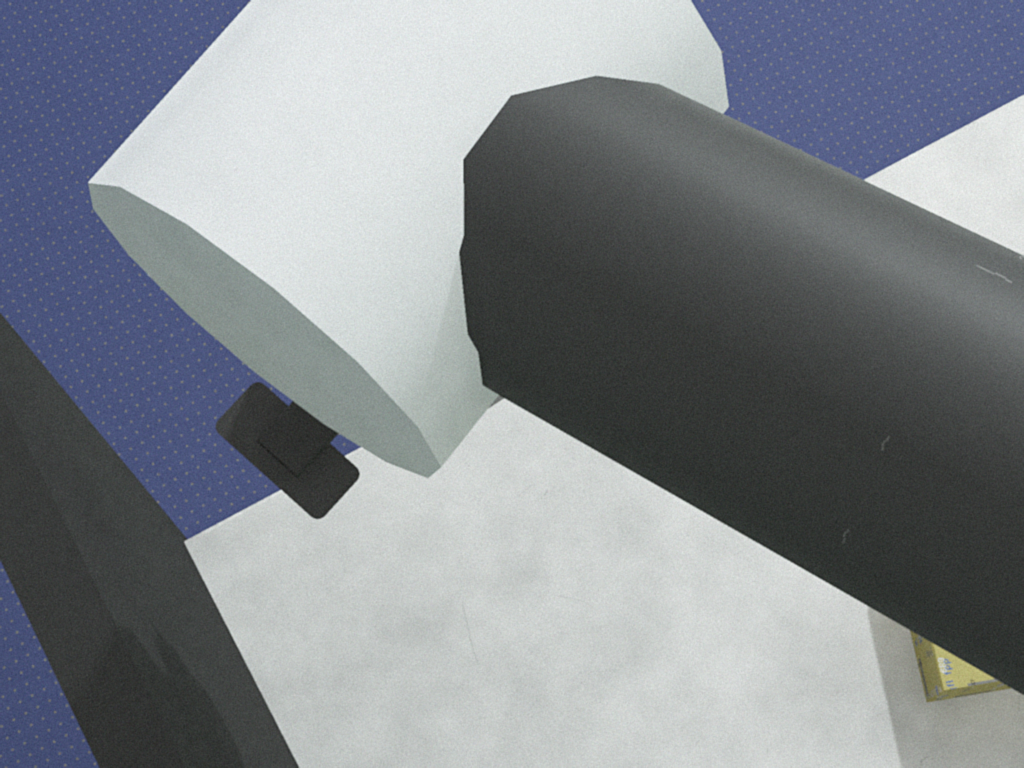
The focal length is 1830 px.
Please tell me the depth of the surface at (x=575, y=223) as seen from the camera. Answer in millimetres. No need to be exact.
361 mm
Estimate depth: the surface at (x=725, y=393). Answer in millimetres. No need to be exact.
347 mm
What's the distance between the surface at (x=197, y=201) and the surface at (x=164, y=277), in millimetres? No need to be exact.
68 mm
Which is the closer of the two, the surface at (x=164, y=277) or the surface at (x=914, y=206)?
the surface at (x=914, y=206)
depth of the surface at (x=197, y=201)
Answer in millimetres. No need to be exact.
364 mm
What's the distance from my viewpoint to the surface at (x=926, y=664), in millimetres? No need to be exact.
884 mm
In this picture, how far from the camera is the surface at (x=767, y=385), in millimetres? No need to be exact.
344 mm
